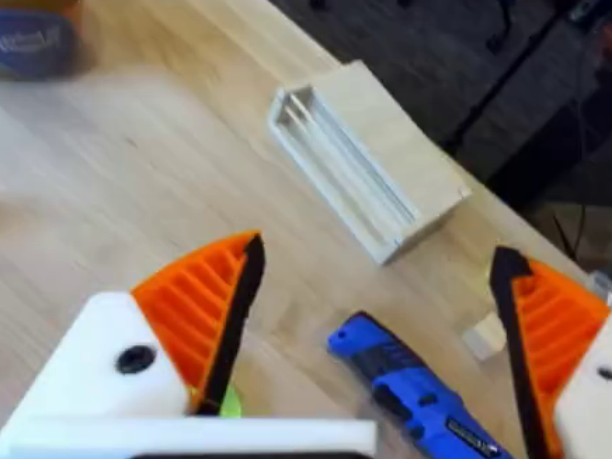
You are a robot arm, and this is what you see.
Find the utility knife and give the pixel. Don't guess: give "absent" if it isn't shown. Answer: [424, 400]
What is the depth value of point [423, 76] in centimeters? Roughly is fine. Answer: ~208 centimetres
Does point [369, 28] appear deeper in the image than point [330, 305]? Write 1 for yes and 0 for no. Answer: 1
